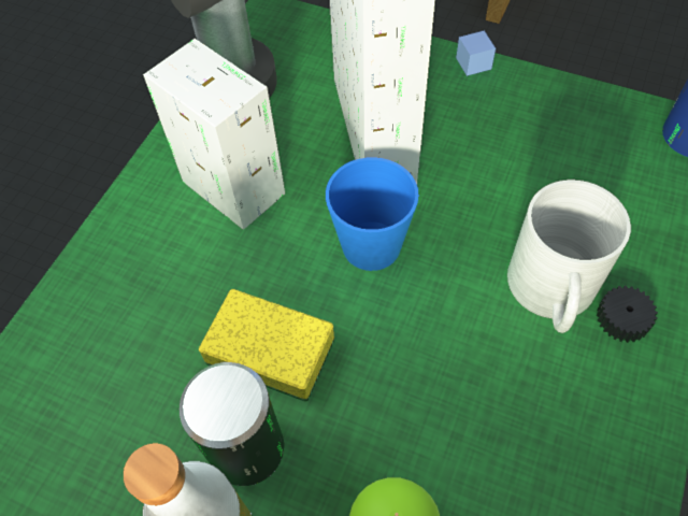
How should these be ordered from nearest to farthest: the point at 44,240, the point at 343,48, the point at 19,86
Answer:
the point at 343,48 < the point at 44,240 < the point at 19,86

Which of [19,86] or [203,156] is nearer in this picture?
[203,156]

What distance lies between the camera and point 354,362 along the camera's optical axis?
2.160 feet

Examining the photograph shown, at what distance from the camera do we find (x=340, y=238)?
2.221 ft

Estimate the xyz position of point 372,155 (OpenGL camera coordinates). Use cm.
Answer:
(2.8, 10.2, -69.8)

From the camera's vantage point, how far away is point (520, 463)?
605 millimetres

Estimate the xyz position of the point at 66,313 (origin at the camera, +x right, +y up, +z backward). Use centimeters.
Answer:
(-27.6, -5.5, -69.5)

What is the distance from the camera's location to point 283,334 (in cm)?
63.8

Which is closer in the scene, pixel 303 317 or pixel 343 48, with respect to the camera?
pixel 303 317

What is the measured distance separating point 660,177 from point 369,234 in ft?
1.153

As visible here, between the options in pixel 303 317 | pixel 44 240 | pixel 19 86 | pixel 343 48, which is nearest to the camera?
pixel 303 317

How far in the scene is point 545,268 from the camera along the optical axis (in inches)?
24.15

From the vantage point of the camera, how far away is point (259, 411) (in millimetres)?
510

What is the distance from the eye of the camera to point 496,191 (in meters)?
0.756

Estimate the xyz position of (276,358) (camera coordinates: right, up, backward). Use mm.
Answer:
(-60, -90, -626)

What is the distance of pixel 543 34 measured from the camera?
1.987 m

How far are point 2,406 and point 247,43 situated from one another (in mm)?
451

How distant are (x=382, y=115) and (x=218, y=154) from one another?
155 mm

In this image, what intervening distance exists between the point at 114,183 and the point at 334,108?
266 millimetres

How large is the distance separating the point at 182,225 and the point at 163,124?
11.2cm

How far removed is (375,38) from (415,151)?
0.521 feet

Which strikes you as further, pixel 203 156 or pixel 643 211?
pixel 643 211

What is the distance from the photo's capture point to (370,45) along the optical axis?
0.577 meters
